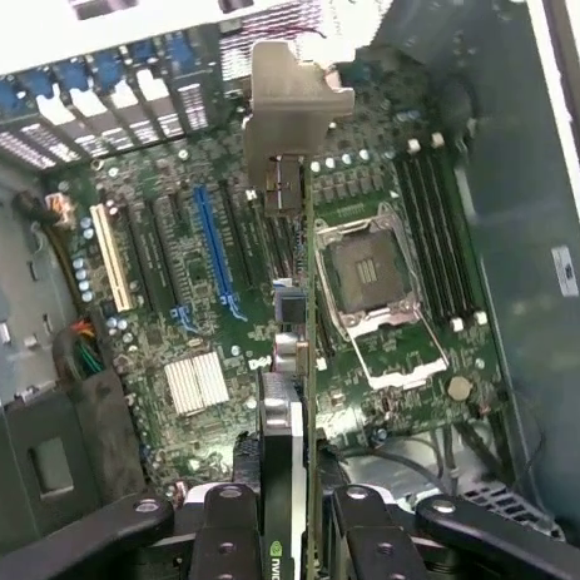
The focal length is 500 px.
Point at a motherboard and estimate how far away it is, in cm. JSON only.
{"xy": [183, 262], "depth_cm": 40.2}
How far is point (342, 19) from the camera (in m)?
0.31
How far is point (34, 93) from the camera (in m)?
0.28
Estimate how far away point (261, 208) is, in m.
0.40
